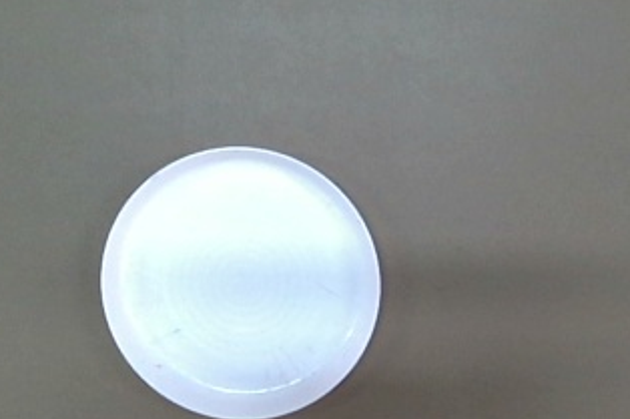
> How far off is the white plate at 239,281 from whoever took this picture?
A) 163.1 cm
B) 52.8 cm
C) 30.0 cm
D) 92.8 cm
B)
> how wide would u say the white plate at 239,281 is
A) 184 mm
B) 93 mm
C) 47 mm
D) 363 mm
A)
